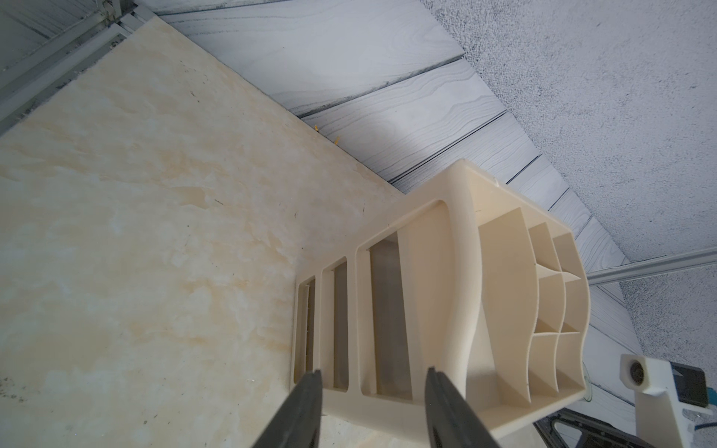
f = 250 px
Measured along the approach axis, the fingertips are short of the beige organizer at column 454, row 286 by 5 cm.
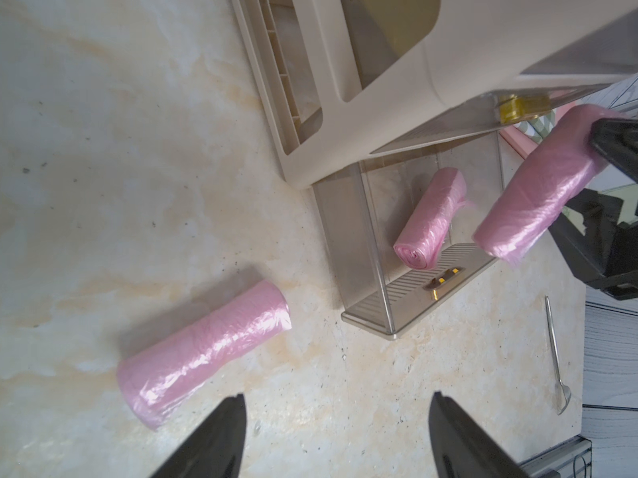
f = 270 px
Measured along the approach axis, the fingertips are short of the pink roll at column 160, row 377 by 4 cm.
